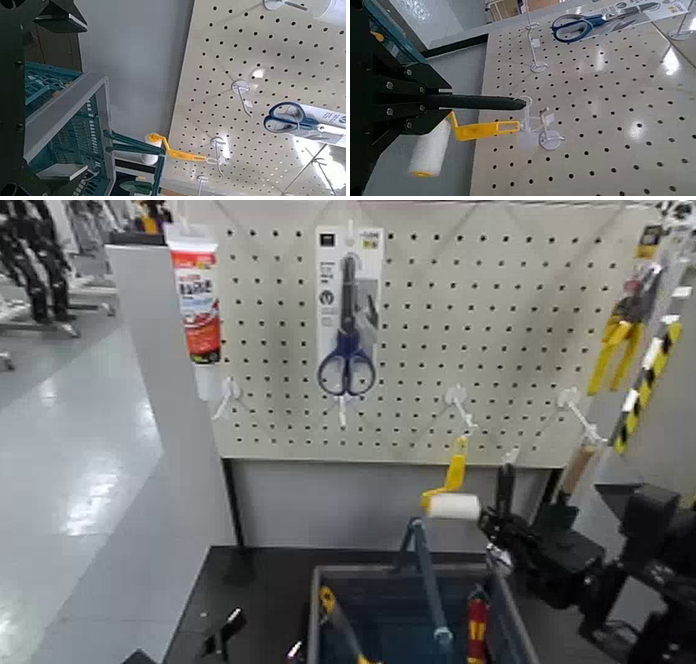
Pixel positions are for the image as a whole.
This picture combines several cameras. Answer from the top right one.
Prompt: The straight black bar at (484,102) or the point at (514,181): which one is nearer the camera?
Response: Looks like the straight black bar at (484,102).

Prompt: The point at (602,149) or the point at (477,11): which one is nearer the camera?
Response: Looks like the point at (602,149).

Prompt: The point at (485,154) or the point at (416,122): which one is nearer the camera?
Response: Looks like the point at (416,122).

Prompt: The point at (615,100) or the point at (360,155): which one is nearer the camera?
Response: Looks like the point at (360,155).

Prompt: Please determine how far apart the point at (514,181) and the straight black bar at (484,102) are. No need to be exact.
Response: About 19cm, straight-line.

Prompt: How long would a straight line from the point at (485,154) to the point at (360,155) be? No need to be exact.
Response: About 25cm, straight-line.

